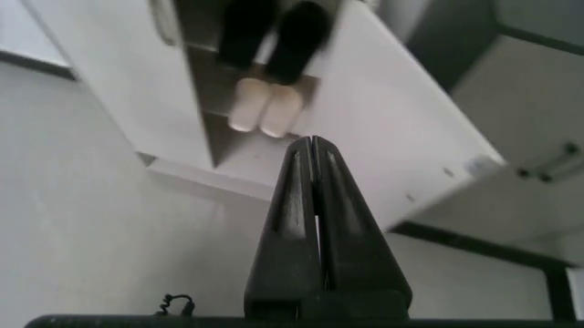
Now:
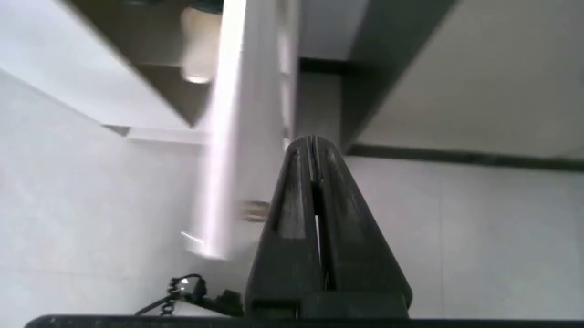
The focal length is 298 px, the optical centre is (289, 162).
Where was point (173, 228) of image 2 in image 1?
[171, 258]
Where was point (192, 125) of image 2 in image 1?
[215, 165]
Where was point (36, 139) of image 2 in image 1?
[68, 156]
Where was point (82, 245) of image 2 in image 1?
[78, 260]
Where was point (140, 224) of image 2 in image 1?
[140, 249]
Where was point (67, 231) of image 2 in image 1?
[68, 244]
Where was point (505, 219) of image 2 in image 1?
[471, 300]
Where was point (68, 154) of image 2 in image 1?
[92, 174]
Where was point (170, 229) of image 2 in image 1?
[167, 258]
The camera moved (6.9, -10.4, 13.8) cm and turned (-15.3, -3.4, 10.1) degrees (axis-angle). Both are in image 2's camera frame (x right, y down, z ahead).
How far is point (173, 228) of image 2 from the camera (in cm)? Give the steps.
Same point in image 1: (171, 258)
Lens distortion: small
Without the rotation = (171, 258) rotated by (15.3, 3.4, -10.1) degrees = (207, 191)
Shift in y = 191 - 228 = -37 px
Pixels from centre = 191 - 162 = 29 px
Depth = (focal length * move down - pixels from centre * move ahead) / shift = (298 * (-10.4) - 29 * 13.8) / (-37) = (-3099.2 - 400.2) / (-37) = -3499.4 / (-37) = 94.6 cm
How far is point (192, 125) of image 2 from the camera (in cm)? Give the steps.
Same point in image 1: (215, 165)
Lens distortion: small
Without the rotation = (215, 165) rotated by (15.3, 3.4, -10.1) degrees = (226, 96)
Shift in x = 226 - 192 = 34 px
Pixels from centre = 226 - 289 = -63 px
Depth = (focal length * move right - pixels from centre * move ahead) / shift = (298 * 6.9 - (-63) * 13.8) / 34 = (2056.2 - (-869.4)) / 34 = 2925.6 / 34 = 86.0 cm
